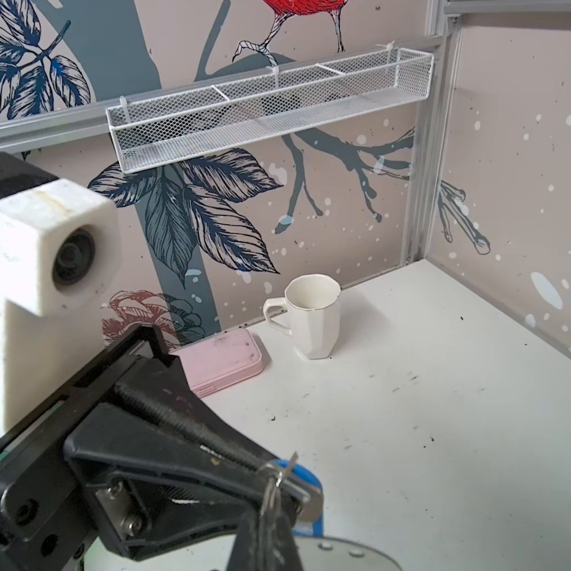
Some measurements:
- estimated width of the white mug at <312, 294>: 0.106 m
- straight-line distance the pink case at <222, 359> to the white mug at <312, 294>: 0.173 m
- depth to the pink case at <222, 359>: 0.610 m
